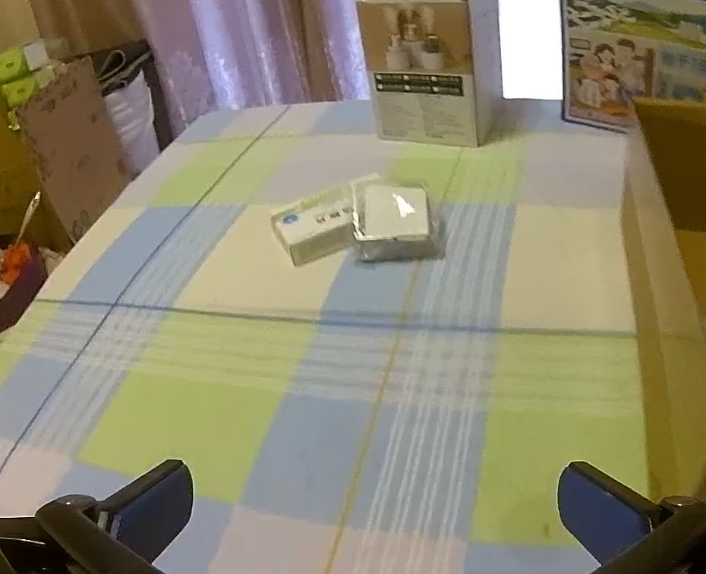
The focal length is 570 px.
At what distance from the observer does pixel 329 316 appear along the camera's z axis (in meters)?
0.44

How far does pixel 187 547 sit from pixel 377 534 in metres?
0.12

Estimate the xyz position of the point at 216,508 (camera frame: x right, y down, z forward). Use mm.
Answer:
(-84, 133, 323)

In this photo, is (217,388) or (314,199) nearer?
(217,388)

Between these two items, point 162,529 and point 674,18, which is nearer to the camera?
point 162,529

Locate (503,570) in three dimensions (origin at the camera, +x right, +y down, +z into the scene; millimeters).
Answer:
(77, 145, 261)

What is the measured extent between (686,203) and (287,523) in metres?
0.40

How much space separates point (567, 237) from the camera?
0.46 meters

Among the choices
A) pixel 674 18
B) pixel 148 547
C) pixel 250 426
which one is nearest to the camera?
pixel 148 547

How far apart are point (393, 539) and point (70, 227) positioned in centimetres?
111.0

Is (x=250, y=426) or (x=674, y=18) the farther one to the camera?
(x=674, y=18)

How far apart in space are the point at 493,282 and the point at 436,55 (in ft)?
0.88

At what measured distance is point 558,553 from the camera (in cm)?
26.1

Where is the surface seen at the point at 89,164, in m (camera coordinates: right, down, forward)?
(-0.628, -0.300, 1.242)

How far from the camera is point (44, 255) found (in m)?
1.08

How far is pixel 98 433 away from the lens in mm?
384

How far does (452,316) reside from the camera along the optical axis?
1.352 feet

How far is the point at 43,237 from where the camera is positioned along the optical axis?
113.1 centimetres

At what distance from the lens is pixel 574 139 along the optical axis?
589 millimetres

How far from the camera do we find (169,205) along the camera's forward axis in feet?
2.06

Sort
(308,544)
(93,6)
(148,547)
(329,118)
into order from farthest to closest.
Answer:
(93,6), (329,118), (308,544), (148,547)

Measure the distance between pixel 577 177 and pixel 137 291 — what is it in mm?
438
